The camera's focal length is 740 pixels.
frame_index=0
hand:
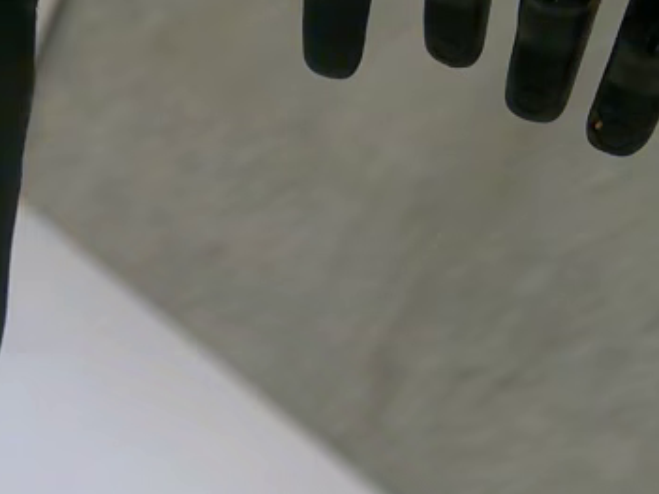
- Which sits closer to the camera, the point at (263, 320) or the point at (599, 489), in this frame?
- The point at (599, 489) is closer.
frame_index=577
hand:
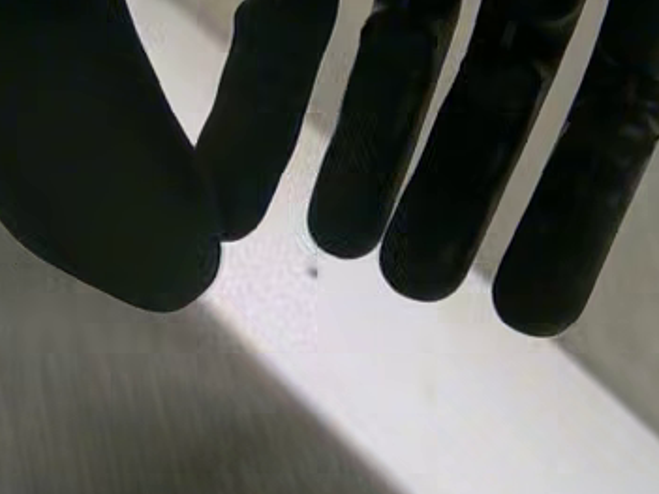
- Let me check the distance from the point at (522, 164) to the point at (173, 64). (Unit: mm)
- 343 mm or so.
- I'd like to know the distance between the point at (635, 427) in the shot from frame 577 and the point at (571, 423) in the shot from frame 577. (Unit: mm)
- The distance is about 85 mm.
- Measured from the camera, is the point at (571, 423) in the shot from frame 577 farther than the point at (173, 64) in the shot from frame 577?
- No
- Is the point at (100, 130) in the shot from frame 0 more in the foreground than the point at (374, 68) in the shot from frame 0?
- No
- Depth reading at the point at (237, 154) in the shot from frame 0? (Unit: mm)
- Estimated at 801 mm.
